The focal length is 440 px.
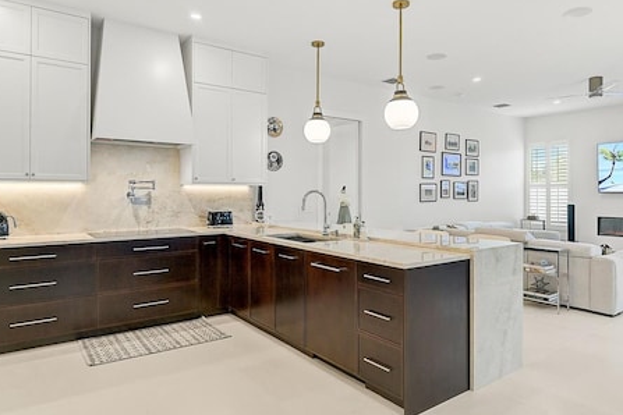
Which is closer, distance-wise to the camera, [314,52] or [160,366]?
[160,366]

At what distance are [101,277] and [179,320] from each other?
2.87ft

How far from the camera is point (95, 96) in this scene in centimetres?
415

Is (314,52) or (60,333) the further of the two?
(314,52)

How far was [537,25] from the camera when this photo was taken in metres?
4.28

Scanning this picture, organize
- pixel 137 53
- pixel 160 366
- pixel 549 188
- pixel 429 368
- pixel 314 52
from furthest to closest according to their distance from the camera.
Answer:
pixel 549 188, pixel 314 52, pixel 137 53, pixel 160 366, pixel 429 368

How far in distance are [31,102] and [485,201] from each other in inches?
305

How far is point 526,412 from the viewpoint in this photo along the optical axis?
2661mm

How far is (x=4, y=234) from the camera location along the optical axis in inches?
150

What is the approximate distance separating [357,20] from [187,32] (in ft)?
5.79

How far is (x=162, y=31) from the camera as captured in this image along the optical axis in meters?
4.47

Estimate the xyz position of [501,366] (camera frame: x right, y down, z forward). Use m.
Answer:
(1.33, 1.12, 3.14)

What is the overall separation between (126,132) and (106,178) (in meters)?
0.59

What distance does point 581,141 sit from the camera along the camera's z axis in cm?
869

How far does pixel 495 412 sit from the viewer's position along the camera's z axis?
2.67m

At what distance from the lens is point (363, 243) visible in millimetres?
3512

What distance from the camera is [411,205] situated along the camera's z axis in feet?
24.3

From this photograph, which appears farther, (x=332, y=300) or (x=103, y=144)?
(x=103, y=144)

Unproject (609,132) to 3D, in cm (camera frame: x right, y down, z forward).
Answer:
(566, -142, 831)

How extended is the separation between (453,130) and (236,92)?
464 cm

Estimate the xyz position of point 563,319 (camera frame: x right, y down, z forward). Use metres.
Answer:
(2.58, 1.14, 4.56)

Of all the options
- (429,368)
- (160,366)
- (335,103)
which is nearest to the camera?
(429,368)

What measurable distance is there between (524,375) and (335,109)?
4265 mm
